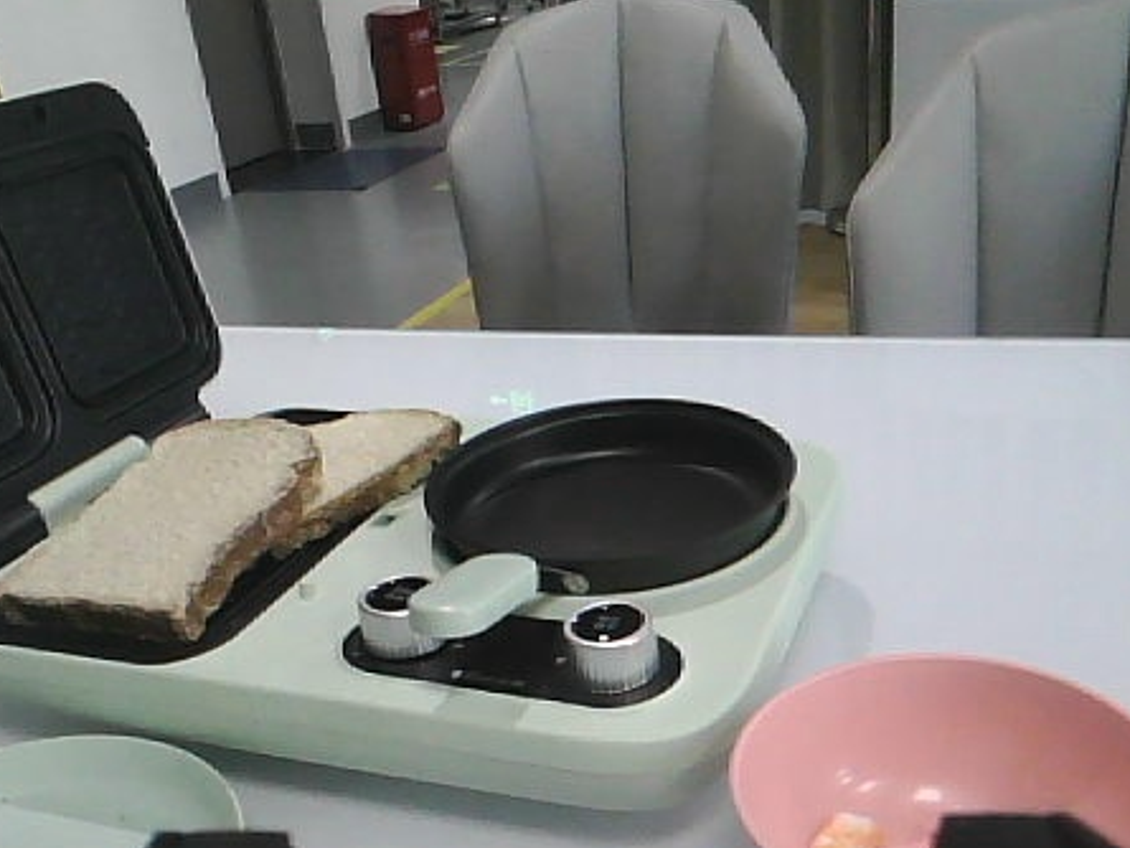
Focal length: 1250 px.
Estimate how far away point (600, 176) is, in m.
1.784
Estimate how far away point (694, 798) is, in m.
0.473
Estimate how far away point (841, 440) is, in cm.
74.8
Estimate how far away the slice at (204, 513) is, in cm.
55.9
